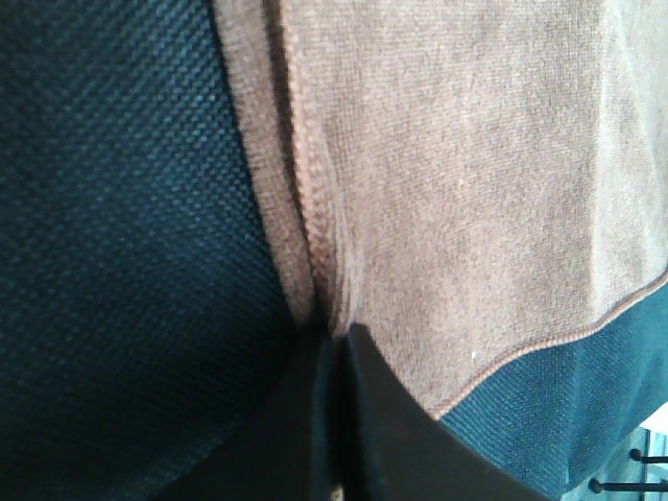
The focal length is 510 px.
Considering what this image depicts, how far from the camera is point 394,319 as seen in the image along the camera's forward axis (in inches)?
5.26

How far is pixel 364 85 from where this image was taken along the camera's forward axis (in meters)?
0.118

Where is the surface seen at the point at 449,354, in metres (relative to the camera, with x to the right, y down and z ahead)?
(0.034, 0.037, 0.150)

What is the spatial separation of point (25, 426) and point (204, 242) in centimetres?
4.0

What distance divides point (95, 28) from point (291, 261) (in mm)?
56

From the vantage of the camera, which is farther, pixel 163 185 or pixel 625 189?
pixel 625 189

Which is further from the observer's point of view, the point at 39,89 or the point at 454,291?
the point at 454,291

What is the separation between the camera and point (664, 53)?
0.230 metres

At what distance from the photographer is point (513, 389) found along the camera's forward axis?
0.591ft

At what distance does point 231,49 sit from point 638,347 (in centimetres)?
24.7

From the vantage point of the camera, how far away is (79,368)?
86 millimetres

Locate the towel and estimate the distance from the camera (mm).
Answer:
(438, 187), 141 mm

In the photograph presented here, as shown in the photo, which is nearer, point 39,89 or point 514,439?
point 39,89

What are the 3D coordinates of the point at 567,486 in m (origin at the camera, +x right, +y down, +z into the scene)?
(0.101, 0.111, 0.224)

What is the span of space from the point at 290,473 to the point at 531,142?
0.135 meters

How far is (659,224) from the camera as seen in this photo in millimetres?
250

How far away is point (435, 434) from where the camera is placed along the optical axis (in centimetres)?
7.5

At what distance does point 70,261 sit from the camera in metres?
0.082
